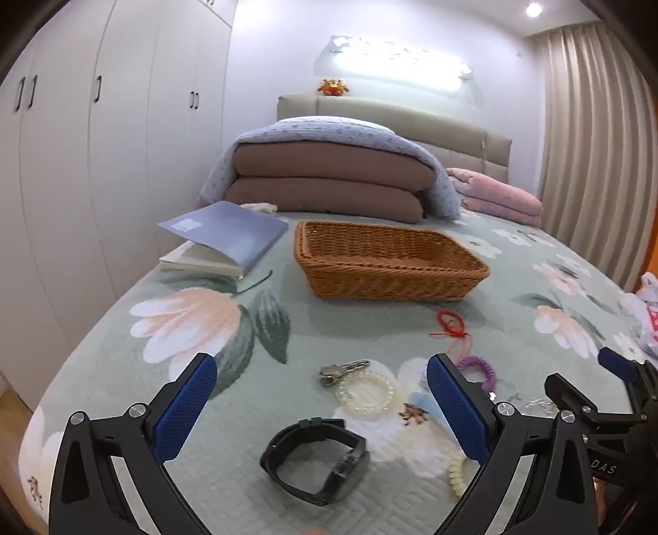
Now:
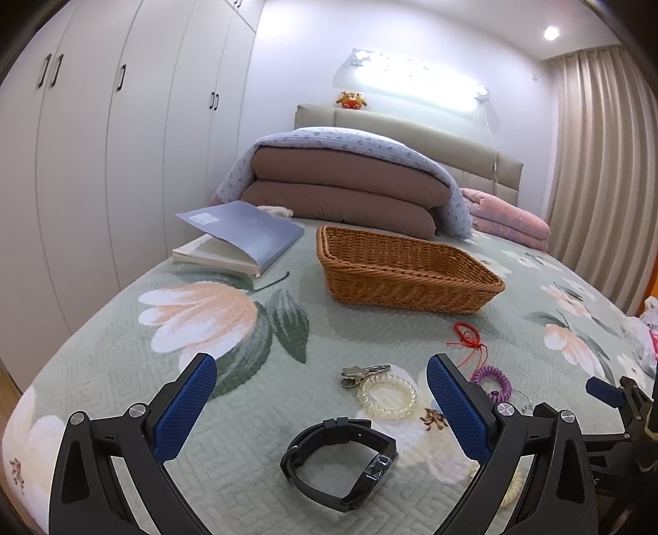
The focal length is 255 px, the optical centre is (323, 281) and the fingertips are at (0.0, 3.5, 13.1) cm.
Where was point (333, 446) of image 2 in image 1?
[311, 443]
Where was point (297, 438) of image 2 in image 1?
[275, 438]
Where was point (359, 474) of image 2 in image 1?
[330, 471]
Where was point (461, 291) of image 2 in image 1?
[443, 280]
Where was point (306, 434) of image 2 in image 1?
[283, 434]
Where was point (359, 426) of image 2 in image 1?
[332, 425]
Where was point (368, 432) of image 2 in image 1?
[339, 431]
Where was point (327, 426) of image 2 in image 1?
[302, 427]
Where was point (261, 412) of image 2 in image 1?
[244, 413]
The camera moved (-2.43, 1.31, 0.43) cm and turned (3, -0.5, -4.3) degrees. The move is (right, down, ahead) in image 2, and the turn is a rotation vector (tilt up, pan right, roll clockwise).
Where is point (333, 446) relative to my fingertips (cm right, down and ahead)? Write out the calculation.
Same point in image 1: (311, 443)
Lens distortion: too large to triangulate
Depth by eye ≈ 15.6 cm
Right of the camera ≈ 0.7 cm
Down from the camera ≈ 11.8 cm
Offset = (right, down, depth) - fingertips = (0.7, 11.8, 15.6) - (0.0, 3.5, 13.1) = (0.7, 8.3, 2.5) cm
Between the fingers? no
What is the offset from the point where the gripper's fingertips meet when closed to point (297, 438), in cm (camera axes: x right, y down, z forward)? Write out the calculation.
Same point in image 1: (275, 438)
Lens distortion: too large to triangulate
Depth by eye ≈ 14.0 cm
Right of the camera ≈ -1.7 cm
Down from the camera ≈ 10.0 cm
Offset = (right, down, depth) - fingertips = (-1.7, 10.0, 14.0) - (0.0, 3.5, 13.1) = (-1.7, 6.5, 0.9) cm
Between the fingers? no
